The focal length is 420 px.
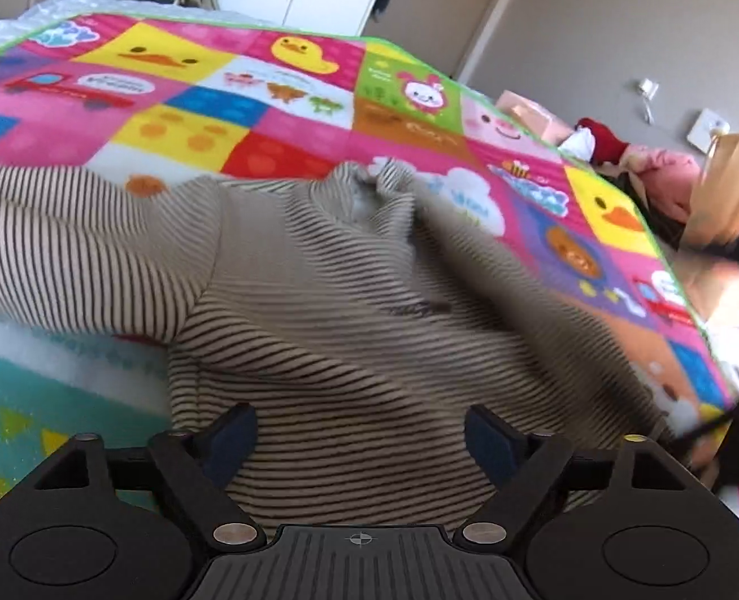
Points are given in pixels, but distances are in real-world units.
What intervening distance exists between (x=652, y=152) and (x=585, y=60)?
3.497 feet

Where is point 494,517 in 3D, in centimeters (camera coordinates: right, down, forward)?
(2.2, 3.8, 6.4)

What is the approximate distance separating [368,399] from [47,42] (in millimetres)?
633

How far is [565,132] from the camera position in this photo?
42.86 inches

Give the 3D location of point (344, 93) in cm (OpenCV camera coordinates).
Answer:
(-3.6, -31.3, 58.7)

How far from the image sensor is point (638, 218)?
24.41 inches

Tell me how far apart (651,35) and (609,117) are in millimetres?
478

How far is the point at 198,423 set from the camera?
0.134 m

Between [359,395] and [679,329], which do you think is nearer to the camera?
[359,395]

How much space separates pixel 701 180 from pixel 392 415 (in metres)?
0.905

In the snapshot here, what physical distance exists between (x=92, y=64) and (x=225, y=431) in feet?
1.680

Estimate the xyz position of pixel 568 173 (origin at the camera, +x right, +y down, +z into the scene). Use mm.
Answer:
(349, -223, 663)

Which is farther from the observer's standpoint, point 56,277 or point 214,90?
point 214,90

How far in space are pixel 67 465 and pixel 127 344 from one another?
0.095m

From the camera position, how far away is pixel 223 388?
0.472ft

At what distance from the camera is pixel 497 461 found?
0.117m

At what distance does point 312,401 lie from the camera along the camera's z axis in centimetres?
14.7

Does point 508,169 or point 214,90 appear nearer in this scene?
point 214,90

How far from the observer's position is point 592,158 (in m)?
1.124

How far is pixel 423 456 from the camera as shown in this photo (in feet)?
0.486

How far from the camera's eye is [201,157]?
0.952 feet

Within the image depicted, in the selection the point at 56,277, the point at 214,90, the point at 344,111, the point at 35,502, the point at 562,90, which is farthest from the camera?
the point at 562,90

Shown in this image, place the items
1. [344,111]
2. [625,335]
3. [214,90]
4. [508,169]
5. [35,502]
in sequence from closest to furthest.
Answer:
1. [35,502]
2. [625,335]
3. [214,90]
4. [344,111]
5. [508,169]
